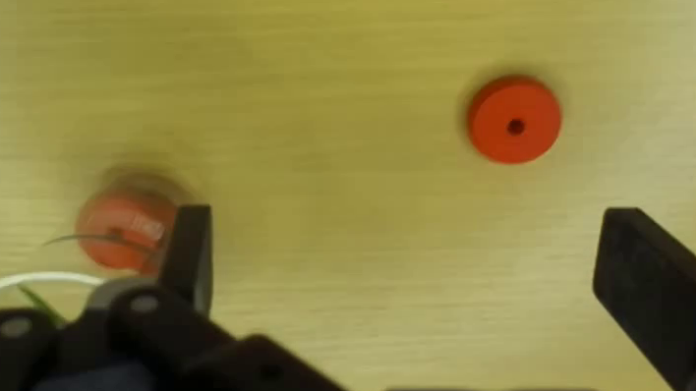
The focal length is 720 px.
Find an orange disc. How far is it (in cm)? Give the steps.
Pixel: (515, 110)
Opposite edges: (469, 120), (560, 120)
Span in pixels = 560 - 469 = 91 px
True span ≈ 3.7 cm
Depth = focal length × true span / span in pixels = 720 × 3.7 / 91 = 29.3 cm
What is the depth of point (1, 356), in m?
0.100
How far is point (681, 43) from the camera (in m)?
0.287
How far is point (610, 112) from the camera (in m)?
0.301
